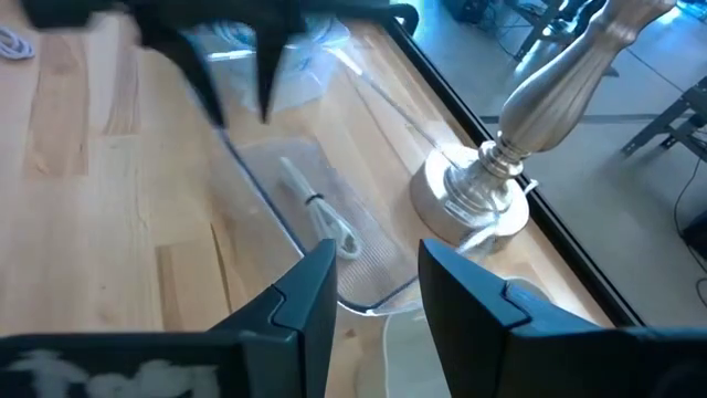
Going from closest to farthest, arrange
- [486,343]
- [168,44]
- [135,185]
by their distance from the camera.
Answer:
1. [486,343]
2. [168,44]
3. [135,185]

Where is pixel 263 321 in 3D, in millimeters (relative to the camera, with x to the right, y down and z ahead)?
(-15, 21, 61)

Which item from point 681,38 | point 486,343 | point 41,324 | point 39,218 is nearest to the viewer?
point 486,343

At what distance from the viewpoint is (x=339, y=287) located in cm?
30.4

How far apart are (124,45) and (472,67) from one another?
271.8 centimetres

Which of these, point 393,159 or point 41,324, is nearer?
point 41,324

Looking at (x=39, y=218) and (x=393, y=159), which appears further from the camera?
(x=393, y=159)

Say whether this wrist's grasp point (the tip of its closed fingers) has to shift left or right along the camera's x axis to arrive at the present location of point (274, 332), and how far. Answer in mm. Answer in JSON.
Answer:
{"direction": "left", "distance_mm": 23}

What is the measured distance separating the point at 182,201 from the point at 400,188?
22.2 centimetres

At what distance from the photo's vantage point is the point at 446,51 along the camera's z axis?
2.771m

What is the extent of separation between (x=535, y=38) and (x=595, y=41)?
3325 mm

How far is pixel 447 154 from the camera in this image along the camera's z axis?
408mm

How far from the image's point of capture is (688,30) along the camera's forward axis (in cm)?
451.2

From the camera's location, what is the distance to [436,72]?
0.579 m

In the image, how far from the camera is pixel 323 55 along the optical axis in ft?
1.354

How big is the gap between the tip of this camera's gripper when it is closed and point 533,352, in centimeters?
5.6

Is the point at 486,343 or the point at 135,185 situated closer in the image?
the point at 486,343

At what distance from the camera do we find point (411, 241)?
1.178 ft

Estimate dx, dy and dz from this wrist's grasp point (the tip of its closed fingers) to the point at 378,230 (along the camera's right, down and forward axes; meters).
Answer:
(0.016, 0.014, 0.247)

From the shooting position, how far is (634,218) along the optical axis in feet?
7.053

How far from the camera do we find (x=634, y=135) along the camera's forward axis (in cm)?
282.8

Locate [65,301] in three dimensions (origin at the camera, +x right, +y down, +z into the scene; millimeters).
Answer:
(-191, 69, 238)

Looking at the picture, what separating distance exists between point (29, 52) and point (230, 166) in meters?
0.241

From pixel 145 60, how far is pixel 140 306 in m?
0.297

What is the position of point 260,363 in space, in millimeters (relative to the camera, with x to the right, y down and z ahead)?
(-10, 19, 40)

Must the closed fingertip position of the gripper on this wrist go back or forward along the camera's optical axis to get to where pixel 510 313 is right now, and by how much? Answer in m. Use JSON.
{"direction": "back", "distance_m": 0.044}

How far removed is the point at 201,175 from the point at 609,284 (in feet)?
1.441
